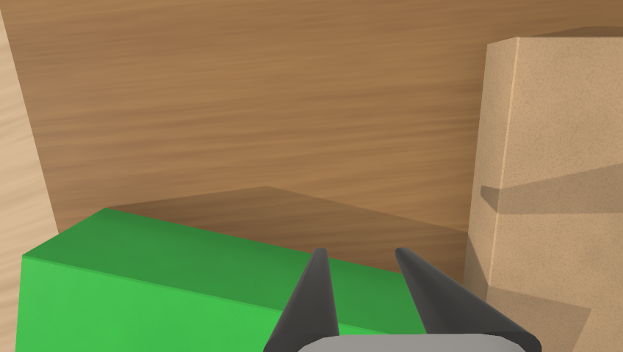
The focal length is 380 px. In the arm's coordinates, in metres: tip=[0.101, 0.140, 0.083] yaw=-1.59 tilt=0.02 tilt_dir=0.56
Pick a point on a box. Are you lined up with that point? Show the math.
Box: at (551, 191)
Going straight down, the gripper lands at: (346, 204)
Offset right in the picture ≈ 0.109 m
Offset up in the picture ≈ 0.019 m
Picture right, in the arm's axes = (cos(yaw), sin(yaw)) = (cos(-1.59), sin(-1.59)) = (-0.019, -1.000)
Picture up, in the arm's axes = (-sin(yaw), cos(yaw)) = (1.000, -0.019)
Move = offset right · picture right + offset up · picture up = 0.109 · (-0.019, -1.000) + 0.019 · (1.000, -0.019) = (0.017, -0.109) m
New position = tip + move = (0.101, 0.140) + (0.017, -0.109) = (0.118, 0.031) m
Distance to move = √(0.017² + (-0.109)²) = 0.110 m
Lined up (within 0.02 m)? 0.110 ≥ 0.02, so no
